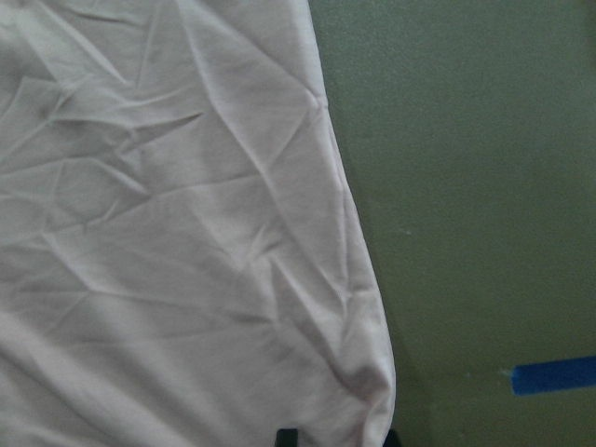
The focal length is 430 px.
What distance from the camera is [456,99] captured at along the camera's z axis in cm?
15.6

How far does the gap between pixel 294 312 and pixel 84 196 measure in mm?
88

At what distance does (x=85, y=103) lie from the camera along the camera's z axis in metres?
0.161

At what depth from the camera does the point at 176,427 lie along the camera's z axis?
0.148 m

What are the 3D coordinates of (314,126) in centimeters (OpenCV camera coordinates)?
(0.5, -3.5, 15.6)

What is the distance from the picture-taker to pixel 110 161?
0.158 m

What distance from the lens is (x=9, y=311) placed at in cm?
15.4

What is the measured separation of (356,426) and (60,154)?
14.4 cm

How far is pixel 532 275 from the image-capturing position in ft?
0.487

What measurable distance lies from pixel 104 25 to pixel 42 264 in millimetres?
93

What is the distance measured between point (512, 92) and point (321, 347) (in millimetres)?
114

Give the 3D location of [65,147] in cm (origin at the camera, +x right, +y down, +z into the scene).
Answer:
(-8.7, -2.8, 16.0)

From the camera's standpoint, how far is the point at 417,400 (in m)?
0.146

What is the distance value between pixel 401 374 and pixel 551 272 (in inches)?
2.47

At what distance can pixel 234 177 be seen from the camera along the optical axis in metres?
0.156

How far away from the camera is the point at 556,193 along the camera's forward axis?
5.95 inches

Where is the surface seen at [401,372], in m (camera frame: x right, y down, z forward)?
(0.035, 0.051, 0.147)

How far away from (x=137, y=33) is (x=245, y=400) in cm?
14.1
